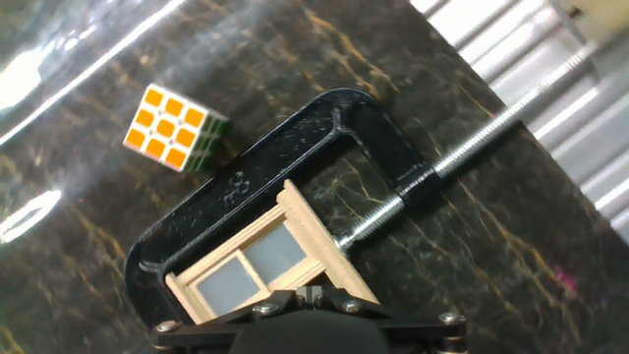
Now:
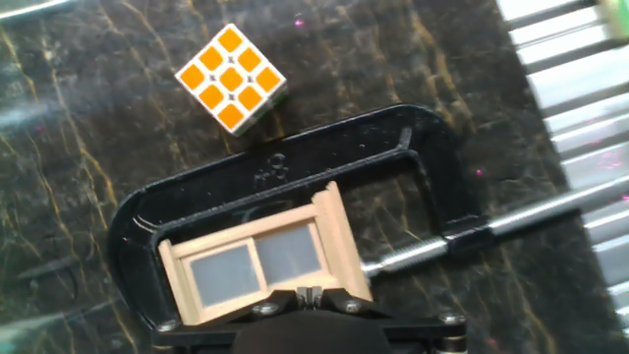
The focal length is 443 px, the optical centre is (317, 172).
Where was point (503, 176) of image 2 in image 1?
[438, 120]
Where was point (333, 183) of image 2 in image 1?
[288, 181]
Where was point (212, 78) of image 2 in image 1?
[151, 132]
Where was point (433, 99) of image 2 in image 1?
[352, 76]
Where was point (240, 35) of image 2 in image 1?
[160, 91]
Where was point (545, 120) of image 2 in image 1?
[459, 54]
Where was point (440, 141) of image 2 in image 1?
[366, 111]
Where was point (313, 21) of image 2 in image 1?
[226, 51]
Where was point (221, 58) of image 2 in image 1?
[152, 114]
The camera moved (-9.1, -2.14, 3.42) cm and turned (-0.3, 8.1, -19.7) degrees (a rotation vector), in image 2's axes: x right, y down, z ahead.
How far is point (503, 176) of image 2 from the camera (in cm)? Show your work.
Match in image 1: (438, 120)
Lens distortion: small
Without the rotation = (438, 120) rotated by (0.3, -8.1, 19.7) degrees = (384, 151)
Parallax in x = 384 - 503 = -119 px
Pixels from centre = 384 - 317 = 67 px
Depth = (focal length * move right - pixels from centre * move ahead) / parallax = (443 * (-9.1) - 67 * 3.42) / (-119) = (-4031.3 - 229.14) / (-119) = -4260.44 / (-119) = 35.8 cm
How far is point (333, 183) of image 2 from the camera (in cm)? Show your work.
Match in image 1: (288, 181)
Lens distortion: small
Without the rotation = (288, 181) rotated by (0.3, -8.1, 19.7) degrees = (224, 158)
Parallax in x = 224 - 333 = -109 px
Pixels from centre = 224 - 317 = -93 px
Depth = (focal length * move right - pixels from centre * move ahead) / parallax = (443 * (-9.1) - (-93) * 3.42) / (-109) = (-4031.3 - (-318.06)) / (-109) = -3713.24 / (-109) = 34.1 cm
